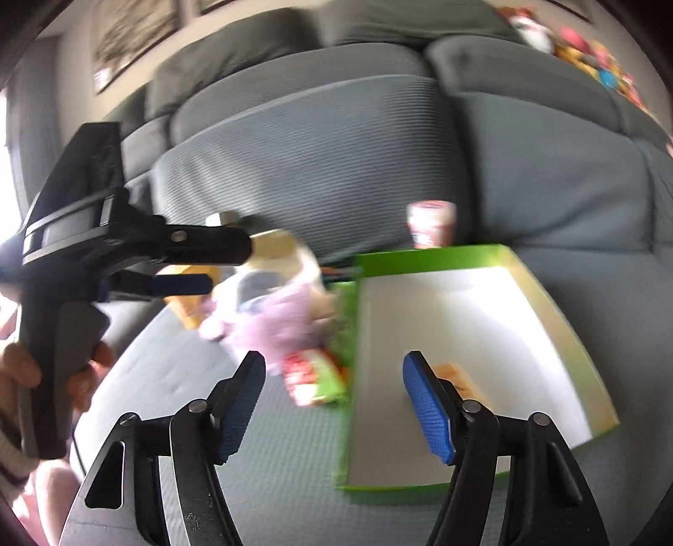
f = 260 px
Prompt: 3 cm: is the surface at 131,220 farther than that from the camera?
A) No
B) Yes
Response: B) Yes

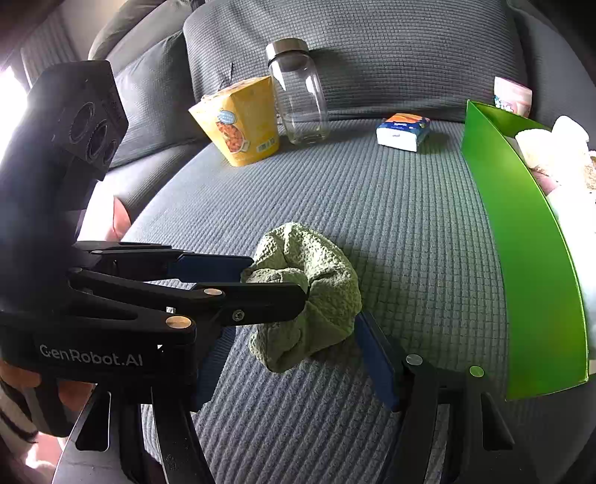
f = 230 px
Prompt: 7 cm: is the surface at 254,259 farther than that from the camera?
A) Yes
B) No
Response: A) Yes

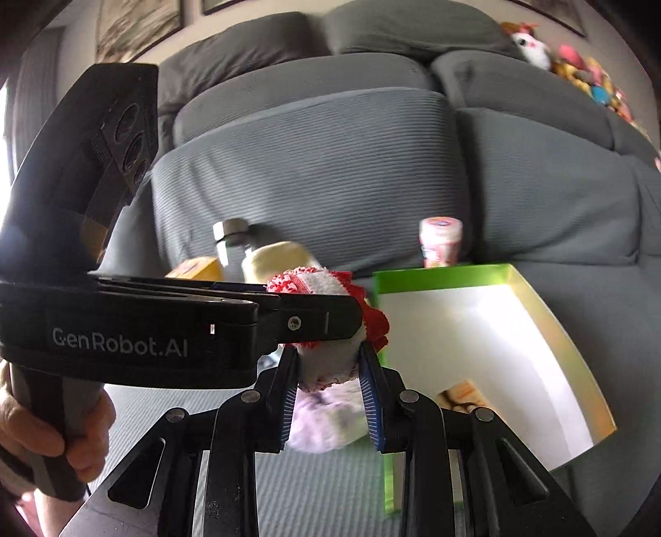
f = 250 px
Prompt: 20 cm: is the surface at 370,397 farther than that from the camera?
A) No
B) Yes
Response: A) No

